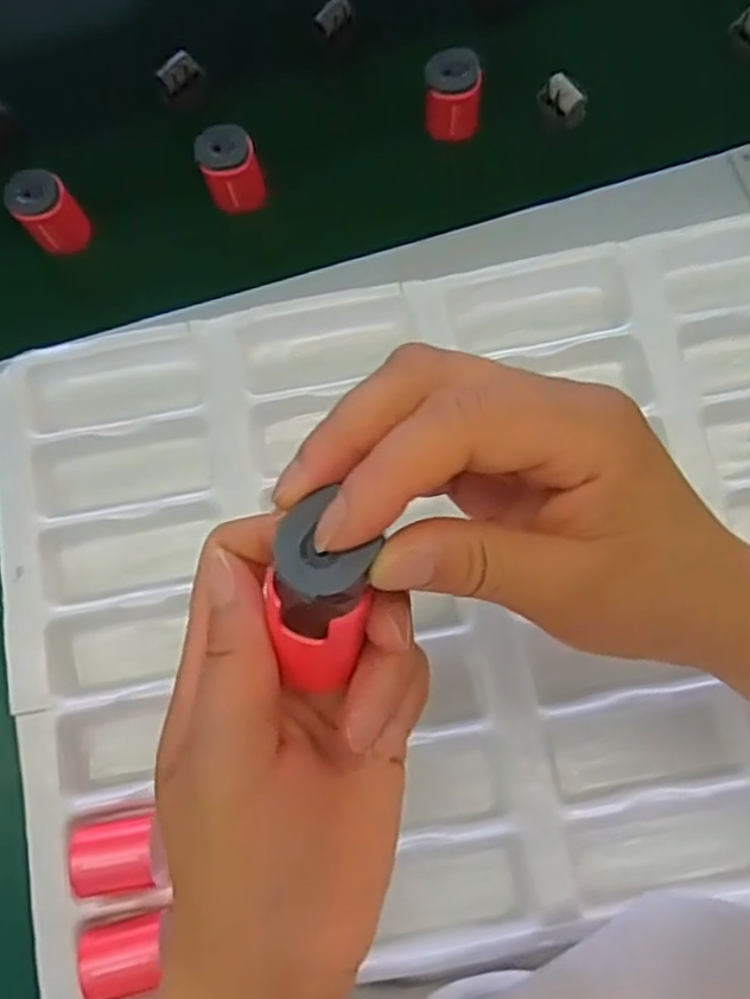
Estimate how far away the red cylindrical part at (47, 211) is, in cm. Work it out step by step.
Opposite edges: (17, 172), (78, 253)
True span ≈ 5.6 cm
Span in the image = sqrt((78 - 17)^2 + (253 - 172)^2) = 101 px
Focal length ≈ 780 px
Depth = focal length * true span / span in the image = 780 * 5.6 / 101 = 43.2 cm
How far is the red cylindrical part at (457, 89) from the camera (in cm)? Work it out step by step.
Opposite edges: (453, 48), (454, 143)
True span ≈ 5.3 cm
Span in the image = sqrt((454 - 453)^2 + (143 - 48)^2) = 95 px
Depth = focal length * true span / span in the image = 780 * 5.3 / 95 = 43.5 cm
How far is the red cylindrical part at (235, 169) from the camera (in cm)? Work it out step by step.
Opposite edges: (215, 125), (245, 213)
True span ≈ 5.1 cm
Span in the image = sqrt((245 - 215)^2 + (213 - 125)^2) = 93 px
Depth = focal length * true span / span in the image = 780 * 5.1 / 93 = 42.8 cm
